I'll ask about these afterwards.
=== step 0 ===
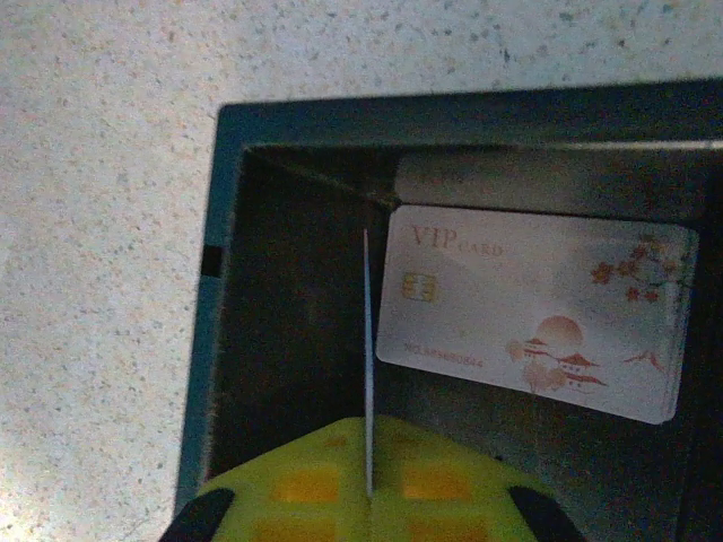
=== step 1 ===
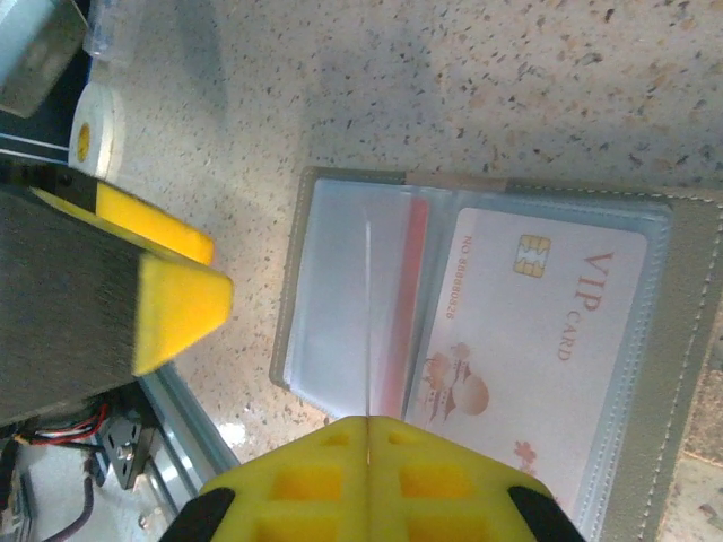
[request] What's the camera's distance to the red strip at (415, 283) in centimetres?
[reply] The range from the camera to the red strip at (415, 283) is 15.3 centimeters.
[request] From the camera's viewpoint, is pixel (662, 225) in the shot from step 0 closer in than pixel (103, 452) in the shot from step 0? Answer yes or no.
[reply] Yes
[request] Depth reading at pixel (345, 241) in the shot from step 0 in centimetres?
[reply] Pixel (345, 241) in the shot from step 0 lies at roughly 13.6 centimeters from the camera.
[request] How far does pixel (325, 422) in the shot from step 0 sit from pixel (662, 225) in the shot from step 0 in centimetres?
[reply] The Euclidean distance from pixel (662, 225) in the shot from step 0 to pixel (325, 422) in the shot from step 0 measures 11.2 centimeters.
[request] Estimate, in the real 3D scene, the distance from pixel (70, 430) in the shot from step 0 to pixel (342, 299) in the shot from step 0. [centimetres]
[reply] Pixel (70, 430) in the shot from step 0 and pixel (342, 299) in the shot from step 0 are 22.0 centimeters apart.
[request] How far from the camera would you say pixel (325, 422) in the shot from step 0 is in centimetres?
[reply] The estimated depth of pixel (325, 422) in the shot from step 0 from the camera is 13.8 centimeters.
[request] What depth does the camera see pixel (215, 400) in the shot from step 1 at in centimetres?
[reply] Relative to the camera, pixel (215, 400) in the shot from step 1 sits at a depth of 26.4 centimeters.
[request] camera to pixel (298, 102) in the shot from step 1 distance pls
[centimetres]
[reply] From where the picture was taken, pixel (298, 102) in the shot from step 1 is about 22.2 centimeters away.
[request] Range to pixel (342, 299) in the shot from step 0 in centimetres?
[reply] The z-distance from the camera to pixel (342, 299) in the shot from step 0 is 14.0 centimeters.
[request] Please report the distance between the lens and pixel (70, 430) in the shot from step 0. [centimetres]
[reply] The depth of pixel (70, 430) in the shot from step 0 is 25.8 centimeters.
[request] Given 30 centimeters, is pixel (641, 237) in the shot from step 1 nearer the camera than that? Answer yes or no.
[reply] Yes
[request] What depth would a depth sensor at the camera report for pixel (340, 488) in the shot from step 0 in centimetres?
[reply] Pixel (340, 488) in the shot from step 0 lies at roughly 6.4 centimeters from the camera.
